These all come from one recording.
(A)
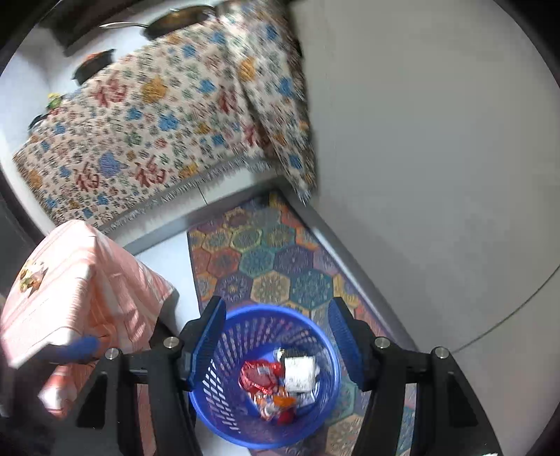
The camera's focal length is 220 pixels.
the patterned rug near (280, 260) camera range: 73.6 cm.
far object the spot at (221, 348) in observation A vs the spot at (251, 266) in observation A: The spot at (251, 266) in observation A.
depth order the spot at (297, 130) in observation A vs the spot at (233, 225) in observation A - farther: The spot at (233, 225) in observation A.
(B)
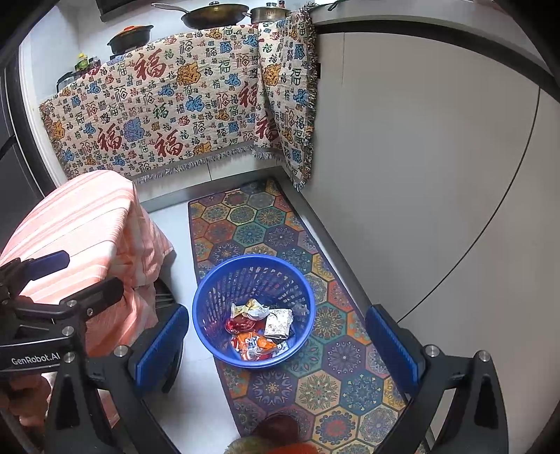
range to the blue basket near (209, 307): 42.5 cm.
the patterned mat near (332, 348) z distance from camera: 54.2 cm.
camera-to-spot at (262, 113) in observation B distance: 73.8 cm.
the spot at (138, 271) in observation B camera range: 38.8 cm.
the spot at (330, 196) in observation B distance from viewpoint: 64.2 cm.
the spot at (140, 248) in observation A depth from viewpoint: 87.4 cm.
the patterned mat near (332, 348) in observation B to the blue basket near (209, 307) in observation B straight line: 36.4 cm.
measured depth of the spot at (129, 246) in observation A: 83.4 cm.
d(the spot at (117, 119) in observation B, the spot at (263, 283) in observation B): 81.5 cm.
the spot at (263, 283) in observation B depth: 55.2 cm.
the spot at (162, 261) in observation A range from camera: 83.7 cm.
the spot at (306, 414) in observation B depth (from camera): 40.3 cm.
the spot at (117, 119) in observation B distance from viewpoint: 54.5 cm.
